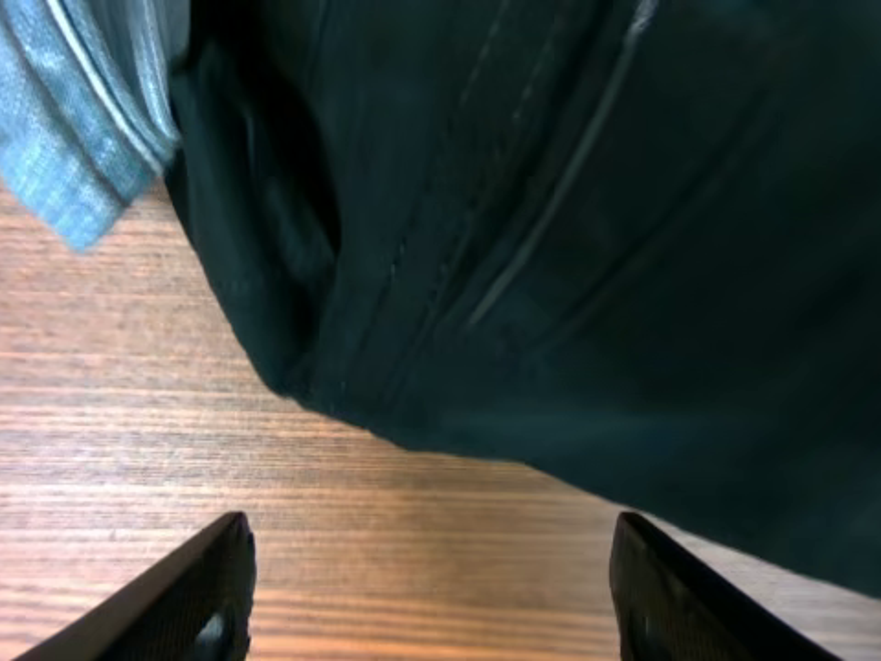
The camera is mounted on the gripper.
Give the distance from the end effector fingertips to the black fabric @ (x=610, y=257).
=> 8 cm
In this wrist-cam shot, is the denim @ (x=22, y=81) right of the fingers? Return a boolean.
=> false
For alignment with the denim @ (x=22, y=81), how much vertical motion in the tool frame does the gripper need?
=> up: 7 cm
